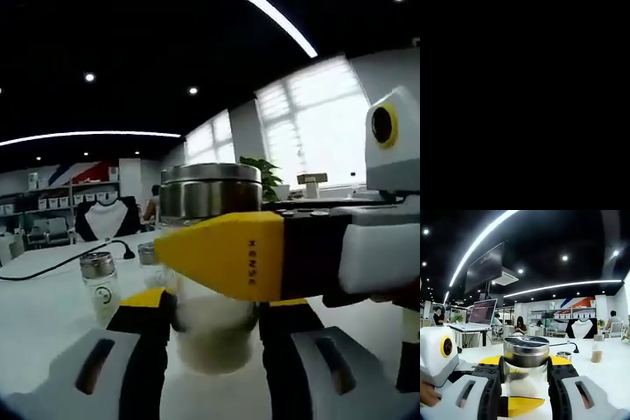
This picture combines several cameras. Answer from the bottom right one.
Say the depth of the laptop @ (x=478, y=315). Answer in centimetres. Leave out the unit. 76.5
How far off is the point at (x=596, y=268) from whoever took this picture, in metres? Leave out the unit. 2.347
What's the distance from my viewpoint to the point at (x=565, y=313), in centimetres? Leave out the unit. 481.9
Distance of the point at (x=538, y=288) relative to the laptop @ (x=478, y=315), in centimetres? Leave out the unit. 374.4
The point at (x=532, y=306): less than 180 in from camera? no
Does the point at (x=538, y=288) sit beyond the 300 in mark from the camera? no
